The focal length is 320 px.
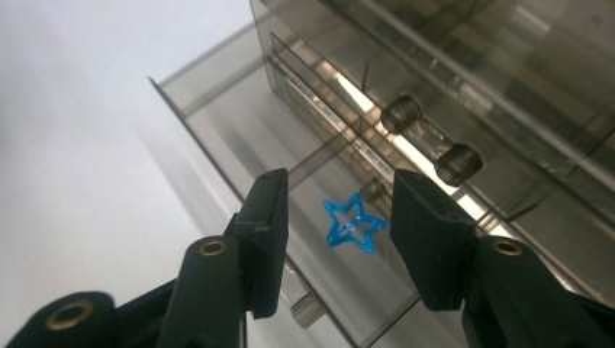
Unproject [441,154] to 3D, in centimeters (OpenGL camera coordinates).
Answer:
(4.4, 0.7, -10.2)

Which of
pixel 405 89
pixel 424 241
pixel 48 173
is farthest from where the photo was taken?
pixel 48 173

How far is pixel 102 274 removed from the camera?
17.6 centimetres

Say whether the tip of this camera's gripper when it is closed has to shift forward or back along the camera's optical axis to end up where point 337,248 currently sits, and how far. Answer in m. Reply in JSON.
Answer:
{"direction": "forward", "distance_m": 0.064}

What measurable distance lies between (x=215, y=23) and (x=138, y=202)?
157mm

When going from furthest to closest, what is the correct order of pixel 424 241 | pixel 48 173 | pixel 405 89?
pixel 48 173
pixel 405 89
pixel 424 241

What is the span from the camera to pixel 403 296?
16.4 cm

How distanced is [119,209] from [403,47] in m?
0.183

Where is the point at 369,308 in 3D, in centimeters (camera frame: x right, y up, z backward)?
(3.3, -6.9, -16.3)

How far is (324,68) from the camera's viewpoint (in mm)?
144

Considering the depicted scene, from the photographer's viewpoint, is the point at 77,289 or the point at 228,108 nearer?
the point at 77,289

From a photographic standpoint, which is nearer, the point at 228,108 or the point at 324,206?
the point at 324,206

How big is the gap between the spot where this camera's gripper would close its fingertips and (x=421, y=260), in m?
0.042

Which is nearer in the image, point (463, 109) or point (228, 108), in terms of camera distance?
point (463, 109)

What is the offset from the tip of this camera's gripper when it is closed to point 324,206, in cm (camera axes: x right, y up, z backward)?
(0.1, -1.1, -7.4)

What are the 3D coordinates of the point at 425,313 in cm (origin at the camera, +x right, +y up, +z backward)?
(6.1, -7.1, -16.0)

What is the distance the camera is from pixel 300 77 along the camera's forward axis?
17.0 cm

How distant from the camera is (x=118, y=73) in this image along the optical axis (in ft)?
0.781

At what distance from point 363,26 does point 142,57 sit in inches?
8.20

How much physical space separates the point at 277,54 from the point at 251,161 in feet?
0.221

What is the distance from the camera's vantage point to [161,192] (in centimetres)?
19.6

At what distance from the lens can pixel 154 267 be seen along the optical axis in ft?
0.579

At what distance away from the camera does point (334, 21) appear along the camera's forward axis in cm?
11.4

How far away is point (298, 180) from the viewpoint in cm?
19.4

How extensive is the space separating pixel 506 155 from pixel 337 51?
73mm

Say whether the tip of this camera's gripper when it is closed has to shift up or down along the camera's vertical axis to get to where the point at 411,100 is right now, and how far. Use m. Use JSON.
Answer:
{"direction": "up", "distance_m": 0.033}

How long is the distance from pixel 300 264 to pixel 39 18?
0.995 ft
